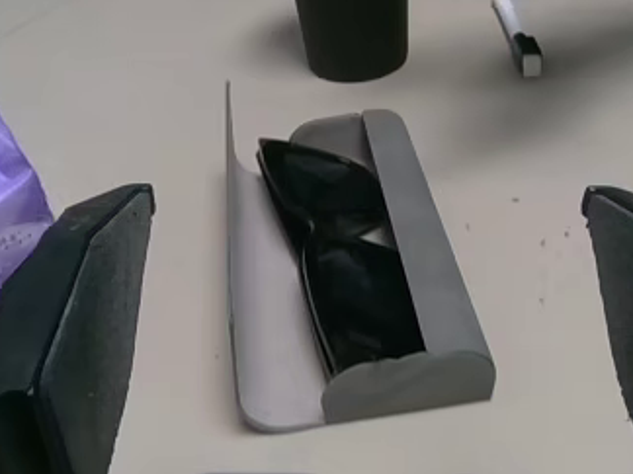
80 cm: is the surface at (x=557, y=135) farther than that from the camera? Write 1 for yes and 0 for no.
0
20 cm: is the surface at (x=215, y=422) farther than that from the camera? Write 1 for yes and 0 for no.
1
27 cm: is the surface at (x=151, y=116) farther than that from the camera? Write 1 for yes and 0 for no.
1
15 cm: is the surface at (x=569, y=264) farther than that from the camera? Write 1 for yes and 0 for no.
1
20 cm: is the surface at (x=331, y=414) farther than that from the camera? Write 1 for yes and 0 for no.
1
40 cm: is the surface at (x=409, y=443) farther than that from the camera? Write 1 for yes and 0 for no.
0
